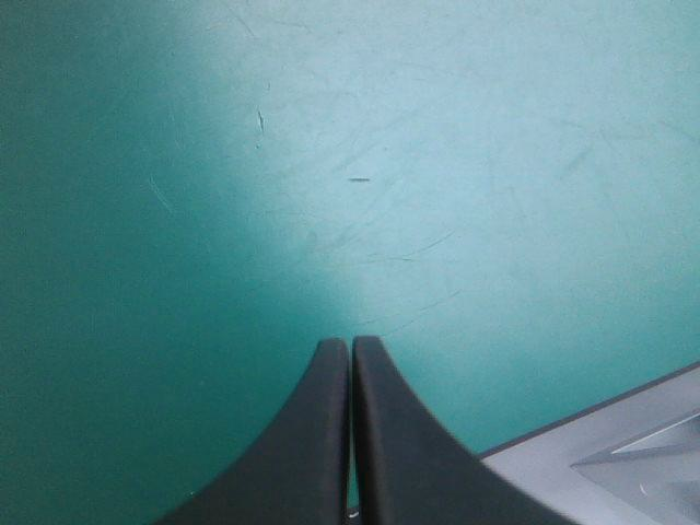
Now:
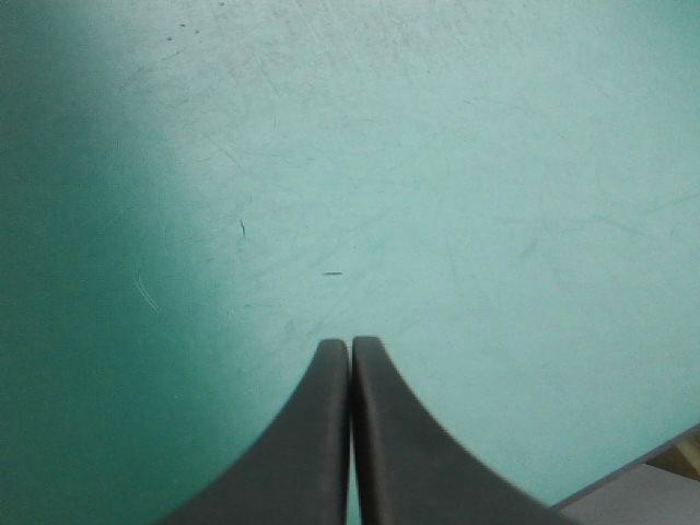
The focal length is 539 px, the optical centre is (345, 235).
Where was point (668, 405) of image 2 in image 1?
[688, 333]
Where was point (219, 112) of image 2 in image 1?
out of view
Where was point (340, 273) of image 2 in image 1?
[368, 179]
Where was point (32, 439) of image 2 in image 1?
[59, 338]
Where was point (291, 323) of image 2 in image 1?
[313, 232]
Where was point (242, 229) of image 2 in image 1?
[260, 121]
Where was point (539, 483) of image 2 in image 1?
[546, 400]
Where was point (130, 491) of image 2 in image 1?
[159, 390]
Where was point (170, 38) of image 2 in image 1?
out of view
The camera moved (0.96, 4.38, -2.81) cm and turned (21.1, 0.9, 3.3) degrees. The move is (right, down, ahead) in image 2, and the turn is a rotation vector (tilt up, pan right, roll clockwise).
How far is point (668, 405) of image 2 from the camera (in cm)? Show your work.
Match in image 1: (688, 333)
Lens distortion: small
Without the rotation = (688, 333) rotated by (-21.1, -0.9, -3.3) degrees = (736, 537)
Shift in y = 537 - 405 = 132 px
Pixels from centre = 537 - 235 = 302 px
Depth = (focal length * move down - pixels from centre * move ahead) / shift = (539 * 4.38 - 302 * (-2.81)) / 132 = (2360.82 - (-848.62)) / 132 = 3209.44 / 132 = 24.3 cm
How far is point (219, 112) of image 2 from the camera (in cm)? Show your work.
Match in image 1: out of view, so can't triangulate
Estimated depth: about 29.7 cm
